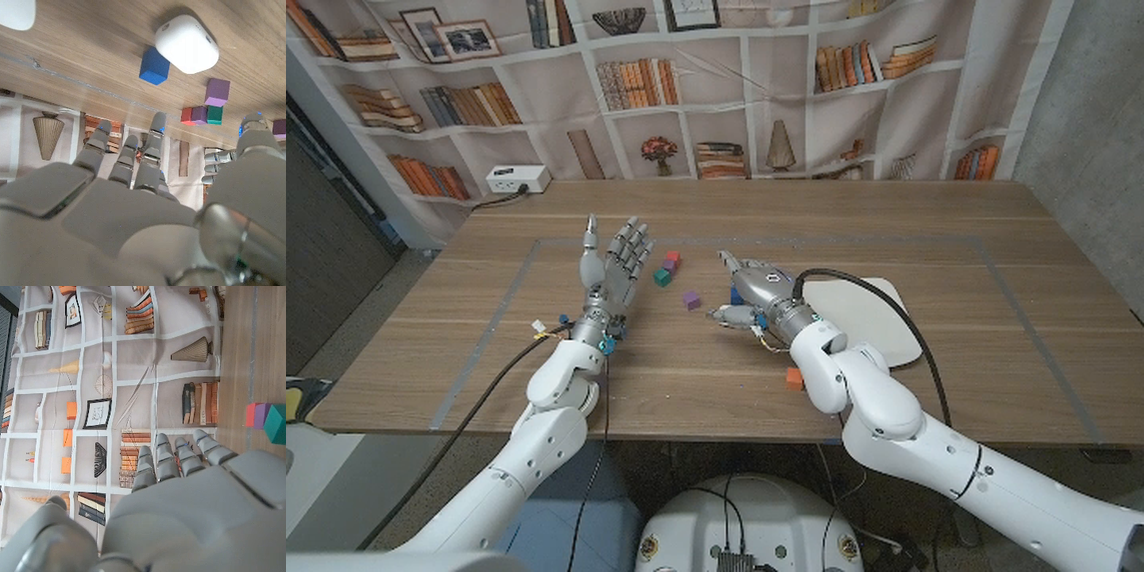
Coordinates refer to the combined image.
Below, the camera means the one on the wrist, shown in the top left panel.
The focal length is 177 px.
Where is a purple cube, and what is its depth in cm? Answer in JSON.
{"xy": [217, 90], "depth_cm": 23.1}
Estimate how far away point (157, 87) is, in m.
0.293
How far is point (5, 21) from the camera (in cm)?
15.4
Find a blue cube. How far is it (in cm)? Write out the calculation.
Location: (154, 66)
Edges: (141, 63), (168, 69)
Size in the image = √((168 − 141)² + (69 − 63)²) = 28 px
True size ≈ 3.1 cm
Distance from the camera = focal length × true size / size in the image = 177 × 3.1 / 28 = 19.6 cm
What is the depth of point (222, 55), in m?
0.186
